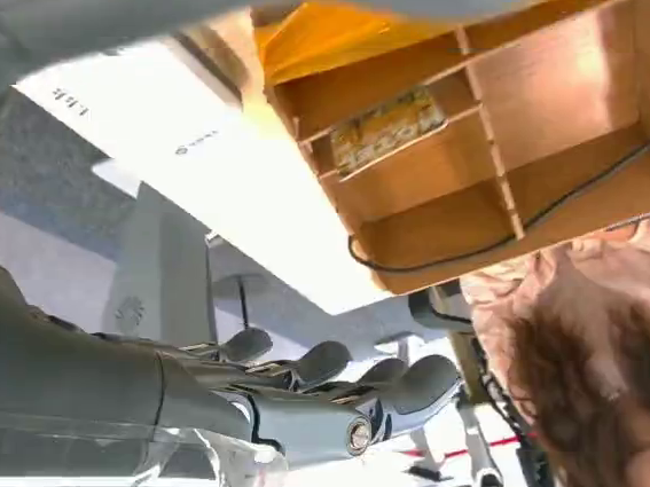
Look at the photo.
- I'm trying to tell which is farther from the camera, the surface at 147,226 or the surface at 445,174.
= surface at 147,226
- 21 centimeters — is the surface at 607,72 closer than that to the camera?
= no
- Now determine: the surface at 308,45 or the surface at 135,309, which is farther from the camera?
= surface at 135,309
- the depth at the surface at 120,288? Measure in cm. Digits only.
= 126
- What's the z-distance of the surface at 346,91 from the camera? Measure in cm. Digits only.
= 27
